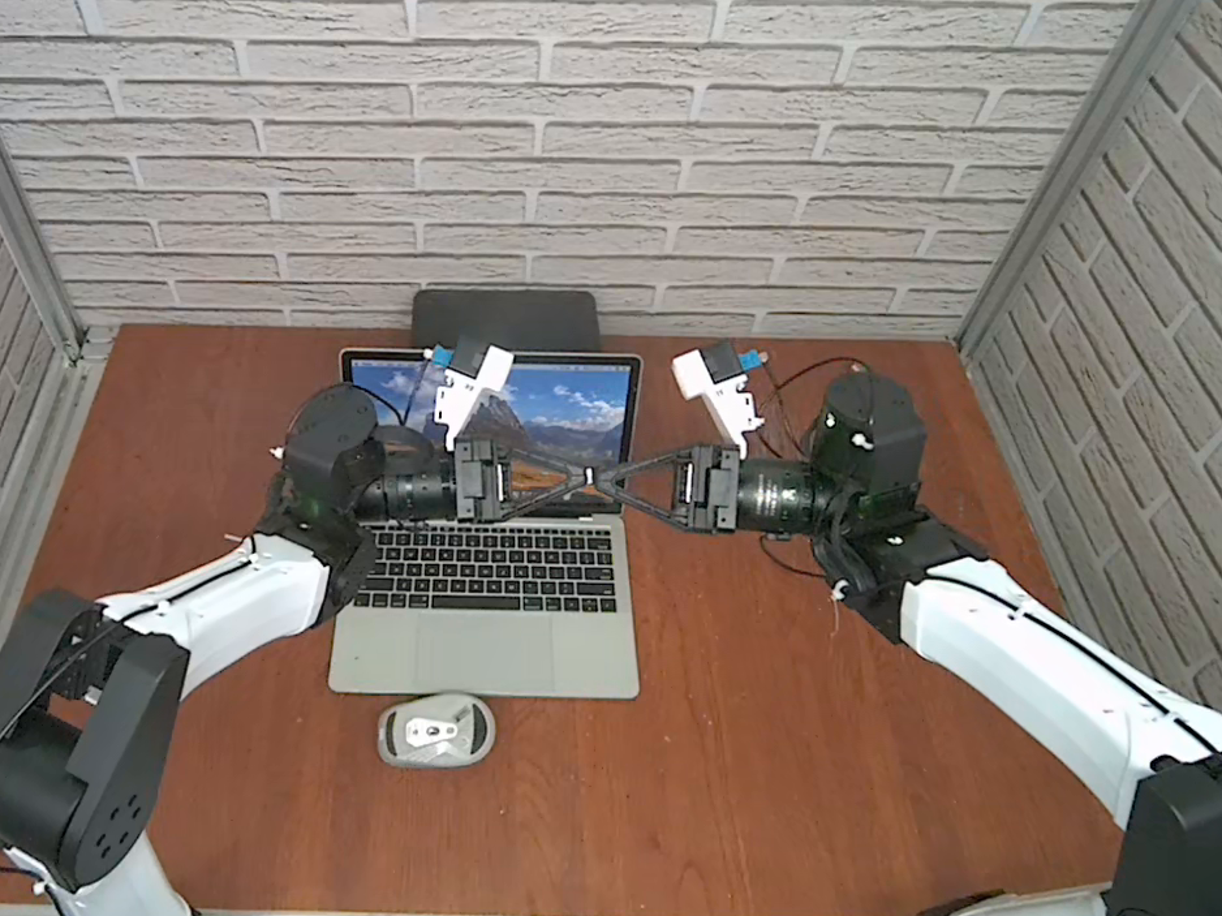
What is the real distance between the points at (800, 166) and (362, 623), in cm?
70.5
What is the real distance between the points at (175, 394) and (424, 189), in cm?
39.7
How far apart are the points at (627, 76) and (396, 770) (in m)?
0.734
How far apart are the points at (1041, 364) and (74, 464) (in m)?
1.154
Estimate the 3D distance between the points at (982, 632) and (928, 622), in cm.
4.0
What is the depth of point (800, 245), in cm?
116.4
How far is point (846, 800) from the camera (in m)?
0.865
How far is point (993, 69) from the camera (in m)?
0.979
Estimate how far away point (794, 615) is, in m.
0.983
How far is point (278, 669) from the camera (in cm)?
94.2
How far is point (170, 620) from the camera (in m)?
0.524
